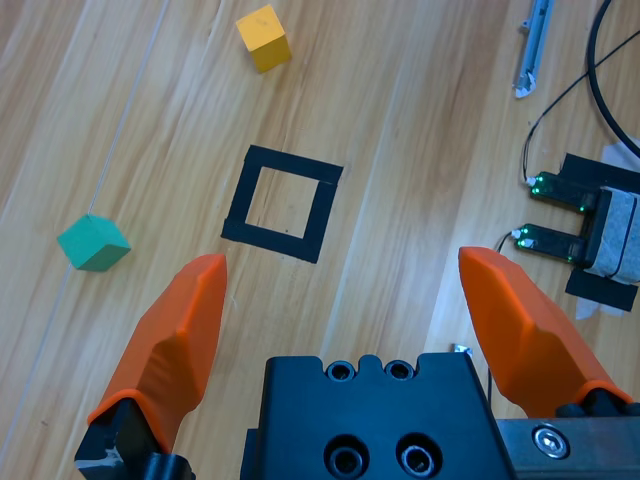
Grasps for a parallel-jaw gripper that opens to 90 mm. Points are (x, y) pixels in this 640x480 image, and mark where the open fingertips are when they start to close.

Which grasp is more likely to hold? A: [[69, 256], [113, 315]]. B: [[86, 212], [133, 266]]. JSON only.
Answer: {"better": "B", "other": "slips"}

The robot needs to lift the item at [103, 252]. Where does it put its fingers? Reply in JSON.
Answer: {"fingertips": [[87, 286], [114, 205]]}

